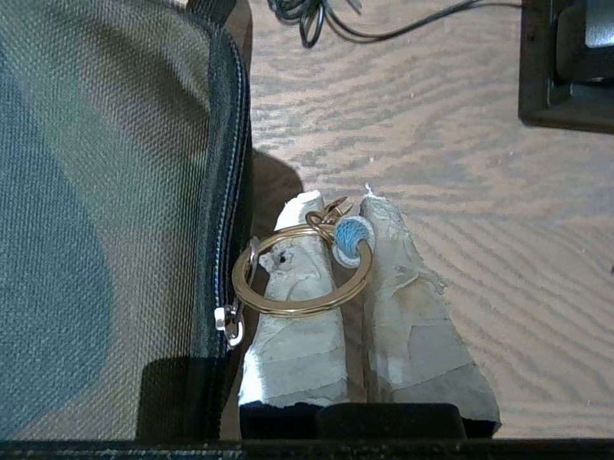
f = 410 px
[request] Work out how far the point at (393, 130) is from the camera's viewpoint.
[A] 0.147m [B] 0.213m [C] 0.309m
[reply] C
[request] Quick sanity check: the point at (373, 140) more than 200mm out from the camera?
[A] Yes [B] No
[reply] A
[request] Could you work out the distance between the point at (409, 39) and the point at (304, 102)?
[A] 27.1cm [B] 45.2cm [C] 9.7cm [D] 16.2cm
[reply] C
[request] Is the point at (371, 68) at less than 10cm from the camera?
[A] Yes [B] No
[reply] B
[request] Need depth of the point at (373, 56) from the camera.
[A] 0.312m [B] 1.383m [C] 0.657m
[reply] A
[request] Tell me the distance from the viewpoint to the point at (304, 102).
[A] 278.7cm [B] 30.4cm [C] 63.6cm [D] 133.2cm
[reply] B
